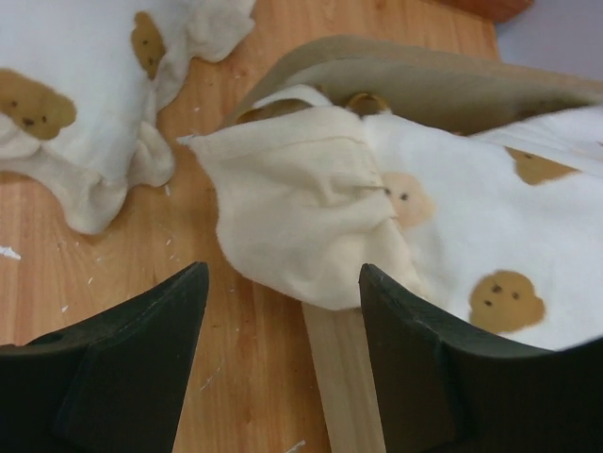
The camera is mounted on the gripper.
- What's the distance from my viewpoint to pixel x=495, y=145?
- 19.4 cm.
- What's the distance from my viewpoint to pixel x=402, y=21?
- 44.5 cm.
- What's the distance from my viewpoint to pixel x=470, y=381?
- 5.5 cm.
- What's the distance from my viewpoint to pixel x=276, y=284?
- 18.4 cm.
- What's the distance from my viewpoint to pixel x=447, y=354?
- 6.4 cm.
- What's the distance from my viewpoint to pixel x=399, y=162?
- 18.9 cm.
